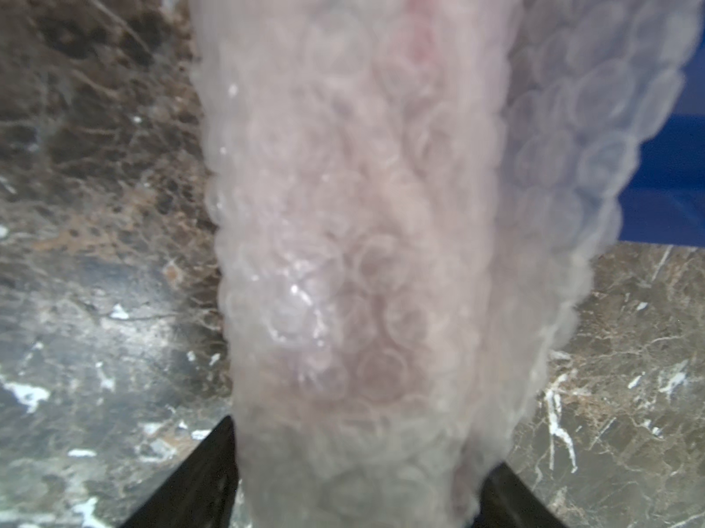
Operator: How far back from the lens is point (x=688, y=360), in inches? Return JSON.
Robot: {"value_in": 9}
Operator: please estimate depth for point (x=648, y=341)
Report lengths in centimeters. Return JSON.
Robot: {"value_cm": 19}
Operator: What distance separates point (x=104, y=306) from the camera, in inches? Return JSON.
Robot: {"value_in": 3}
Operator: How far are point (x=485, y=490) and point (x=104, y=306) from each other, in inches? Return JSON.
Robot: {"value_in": 4}
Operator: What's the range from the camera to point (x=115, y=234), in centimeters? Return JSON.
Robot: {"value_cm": 8}
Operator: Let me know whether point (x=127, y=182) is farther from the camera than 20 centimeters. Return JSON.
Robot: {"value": false}
